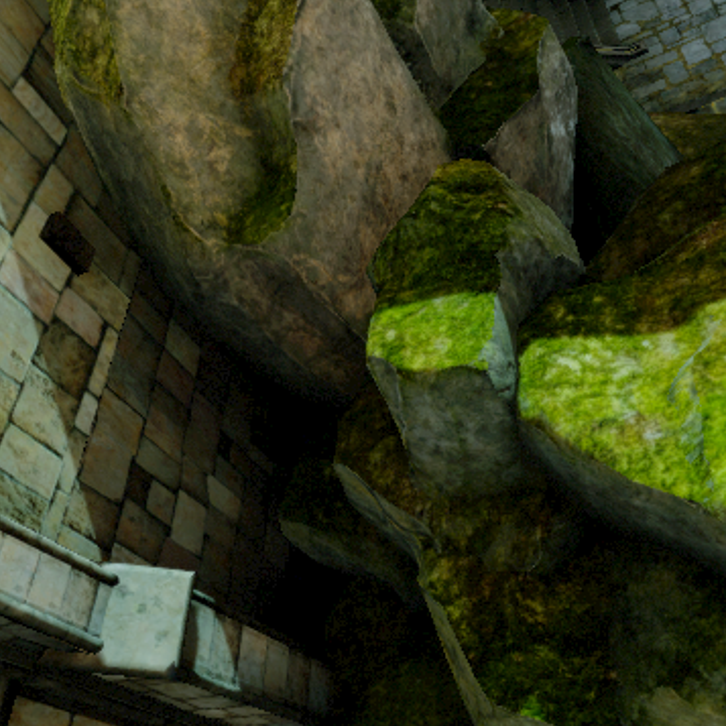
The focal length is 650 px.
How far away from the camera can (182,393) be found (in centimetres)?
764

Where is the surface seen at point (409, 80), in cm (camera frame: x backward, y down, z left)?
(-659, -258, -42)

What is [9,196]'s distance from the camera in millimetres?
6126

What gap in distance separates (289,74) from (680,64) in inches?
599

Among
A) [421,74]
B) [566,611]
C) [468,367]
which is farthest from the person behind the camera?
[421,74]

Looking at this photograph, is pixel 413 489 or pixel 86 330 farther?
pixel 86 330

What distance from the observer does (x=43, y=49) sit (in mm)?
7283

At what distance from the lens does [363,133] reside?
6.11m

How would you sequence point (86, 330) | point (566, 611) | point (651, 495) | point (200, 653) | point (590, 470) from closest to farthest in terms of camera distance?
point (651, 495), point (590, 470), point (566, 611), point (200, 653), point (86, 330)

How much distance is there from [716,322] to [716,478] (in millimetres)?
1091

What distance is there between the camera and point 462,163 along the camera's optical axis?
17.4 ft

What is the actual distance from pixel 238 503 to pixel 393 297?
168 inches

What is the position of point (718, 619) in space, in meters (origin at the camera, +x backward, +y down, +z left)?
(-3.58, 1.46, -2.00)

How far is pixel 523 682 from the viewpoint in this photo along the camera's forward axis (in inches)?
171

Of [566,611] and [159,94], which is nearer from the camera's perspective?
[566,611]

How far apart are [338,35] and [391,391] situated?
10.6 feet

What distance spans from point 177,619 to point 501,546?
8.24ft

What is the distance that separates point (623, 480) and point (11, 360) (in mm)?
4894

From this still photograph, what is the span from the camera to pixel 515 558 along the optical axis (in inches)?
184

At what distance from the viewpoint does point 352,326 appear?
6.09m

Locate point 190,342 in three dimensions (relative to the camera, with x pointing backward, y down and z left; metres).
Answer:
(-8.14, -0.20, 2.16)

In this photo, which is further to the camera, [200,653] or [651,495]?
[200,653]

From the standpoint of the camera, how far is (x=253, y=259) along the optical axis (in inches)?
223
